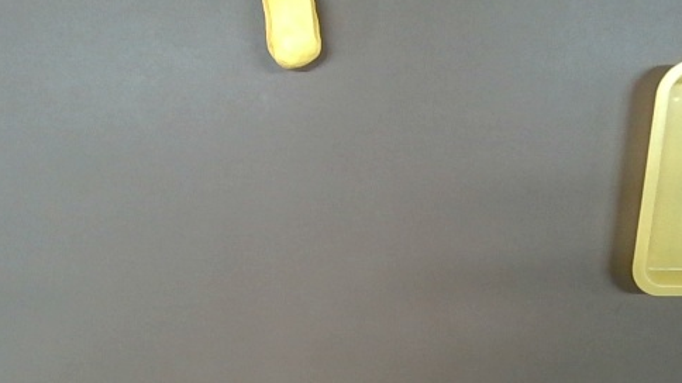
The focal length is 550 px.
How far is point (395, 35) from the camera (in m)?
0.585
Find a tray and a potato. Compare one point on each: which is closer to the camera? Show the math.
Tray: pixel (650, 192), depth ≈ 60.8 cm
Potato: pixel (292, 21), depth ≈ 53.7 cm
Depths: 53.7 < 60.8
Closer: potato
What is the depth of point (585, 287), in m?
0.646
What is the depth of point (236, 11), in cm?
58.3
